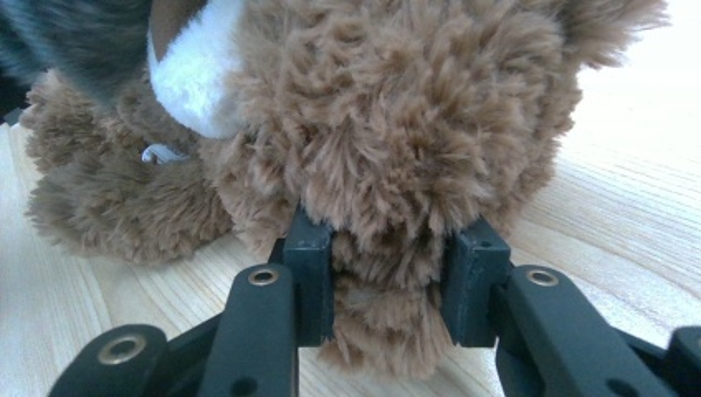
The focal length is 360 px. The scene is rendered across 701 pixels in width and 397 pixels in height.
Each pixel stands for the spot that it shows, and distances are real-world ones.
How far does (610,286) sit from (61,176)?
22.6 centimetres

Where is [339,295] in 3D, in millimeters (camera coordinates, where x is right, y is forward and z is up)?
(-2, 85, -23)

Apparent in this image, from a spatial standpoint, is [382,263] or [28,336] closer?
[382,263]

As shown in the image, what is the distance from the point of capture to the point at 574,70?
0.080 m

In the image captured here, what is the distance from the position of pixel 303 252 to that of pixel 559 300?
1.86 inches

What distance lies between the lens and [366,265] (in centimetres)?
8.1

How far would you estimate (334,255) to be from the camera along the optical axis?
8.0cm

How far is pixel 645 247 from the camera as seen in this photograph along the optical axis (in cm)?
11.5

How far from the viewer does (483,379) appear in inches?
4.19

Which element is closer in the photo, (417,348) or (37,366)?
(417,348)

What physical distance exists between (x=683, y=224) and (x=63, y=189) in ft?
0.805

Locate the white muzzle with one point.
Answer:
[195,75]

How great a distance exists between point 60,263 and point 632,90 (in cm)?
31.4

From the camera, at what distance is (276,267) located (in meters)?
0.070

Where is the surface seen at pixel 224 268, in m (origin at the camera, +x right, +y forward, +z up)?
(-0.058, 0.167, -0.033)

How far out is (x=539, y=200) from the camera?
0.137 meters

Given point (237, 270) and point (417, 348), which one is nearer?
point (417, 348)

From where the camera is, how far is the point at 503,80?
0.245 feet
